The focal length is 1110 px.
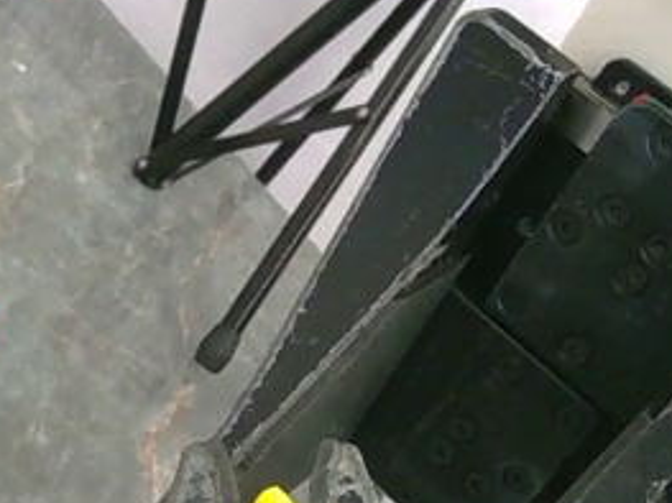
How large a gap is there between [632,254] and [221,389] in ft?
1.414

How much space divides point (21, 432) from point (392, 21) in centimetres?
31.6

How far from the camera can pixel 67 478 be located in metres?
0.476

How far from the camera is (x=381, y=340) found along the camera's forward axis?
0.196 m

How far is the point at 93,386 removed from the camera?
0.525 metres

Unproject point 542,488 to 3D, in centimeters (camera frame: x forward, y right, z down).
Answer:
(20.9, 3.9, 4.6)

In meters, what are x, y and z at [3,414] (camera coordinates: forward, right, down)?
(0.472, -0.145, 0.071)

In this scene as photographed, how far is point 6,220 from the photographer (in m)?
0.556

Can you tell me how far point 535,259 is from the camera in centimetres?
20.1

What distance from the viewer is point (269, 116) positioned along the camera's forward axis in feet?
2.328

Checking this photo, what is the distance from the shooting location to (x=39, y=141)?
0.624 metres

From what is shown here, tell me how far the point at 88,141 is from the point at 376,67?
19.7cm

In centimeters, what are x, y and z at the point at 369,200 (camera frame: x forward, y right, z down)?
(19.3, 0.5, -0.9)

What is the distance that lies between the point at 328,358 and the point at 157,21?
65.6 cm

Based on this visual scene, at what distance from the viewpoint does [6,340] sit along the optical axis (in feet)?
1.641

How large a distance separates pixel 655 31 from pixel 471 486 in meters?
0.091

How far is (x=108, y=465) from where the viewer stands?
1.637ft

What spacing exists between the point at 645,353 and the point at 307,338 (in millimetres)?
60
